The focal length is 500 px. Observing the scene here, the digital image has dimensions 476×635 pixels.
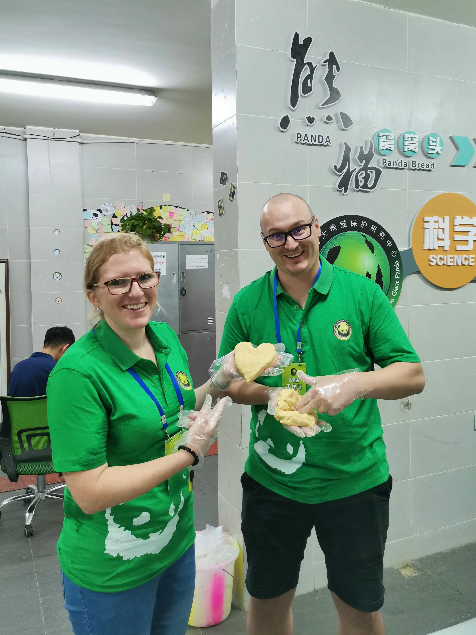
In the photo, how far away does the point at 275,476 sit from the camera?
152 cm

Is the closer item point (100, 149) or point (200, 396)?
point (200, 396)

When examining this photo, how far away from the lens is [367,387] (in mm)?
1375

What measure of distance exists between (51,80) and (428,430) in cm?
351

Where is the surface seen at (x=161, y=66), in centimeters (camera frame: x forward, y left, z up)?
(343, 53, 173)

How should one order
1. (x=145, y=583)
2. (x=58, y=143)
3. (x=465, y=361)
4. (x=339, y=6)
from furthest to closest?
(x=58, y=143), (x=465, y=361), (x=339, y=6), (x=145, y=583)

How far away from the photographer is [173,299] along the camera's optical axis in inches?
205

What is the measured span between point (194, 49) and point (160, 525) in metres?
2.94

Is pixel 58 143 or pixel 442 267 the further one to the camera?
pixel 58 143

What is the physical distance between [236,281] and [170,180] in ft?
11.7

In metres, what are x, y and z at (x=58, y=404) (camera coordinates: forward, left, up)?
(1.15, 0.42, -0.20)

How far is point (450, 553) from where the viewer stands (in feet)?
9.23

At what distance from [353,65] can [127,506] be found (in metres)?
2.26

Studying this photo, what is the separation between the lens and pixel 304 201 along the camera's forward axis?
1498mm

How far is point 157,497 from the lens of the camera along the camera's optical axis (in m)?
1.27

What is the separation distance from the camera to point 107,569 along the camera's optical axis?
1196 mm

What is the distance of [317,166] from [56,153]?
357 cm

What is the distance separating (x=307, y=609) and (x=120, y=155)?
14.9 ft

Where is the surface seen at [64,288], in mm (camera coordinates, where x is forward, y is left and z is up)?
(5176, 1804, 297)

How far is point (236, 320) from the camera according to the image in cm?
167

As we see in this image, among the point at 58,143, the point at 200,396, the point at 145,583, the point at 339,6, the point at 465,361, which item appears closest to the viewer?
the point at 145,583

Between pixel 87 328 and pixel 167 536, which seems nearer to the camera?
pixel 167 536

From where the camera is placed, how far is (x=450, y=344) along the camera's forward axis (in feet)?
9.16
